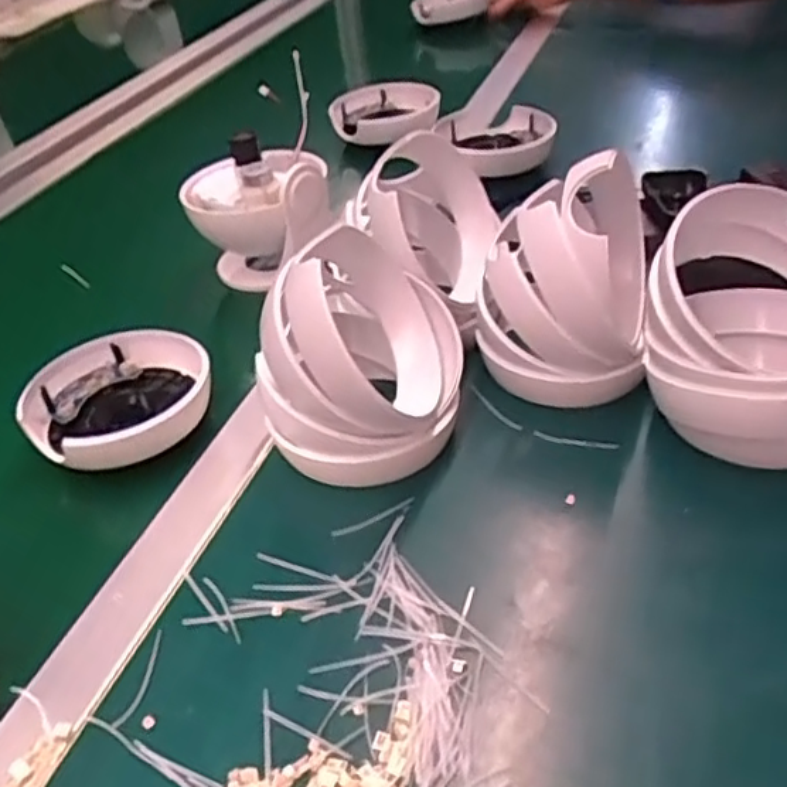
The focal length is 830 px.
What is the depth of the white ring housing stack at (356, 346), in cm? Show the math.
Edge pixels: (350, 224), (350, 488)
Real span ≈ 15.1 cm
Span in the image = 488 - 224 = 264 px
Depth = focal length * real span / span in the image = 830 * 15.1 / 264 = 47.5 cm
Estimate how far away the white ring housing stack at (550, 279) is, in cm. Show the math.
Edge pixels: (598, 151), (592, 407)
Real span ≈ 15.8 cm
Span in the image = sqrt((598 - 592)^2 + (407 - 151)^2) = 256 px
Depth = focal length * real span / span in the image = 830 * 15.8 / 256 = 51.2 cm
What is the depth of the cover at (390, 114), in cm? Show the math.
Edge pixels: (328, 117), (440, 102)
Real span ≈ 11.9 cm
Span in the image = sqrt((440 - 328)^2 + (117 - 102)^2) = 113 px
Depth = focal length * real span / span in the image = 830 * 11.9 / 113 = 87.4 cm
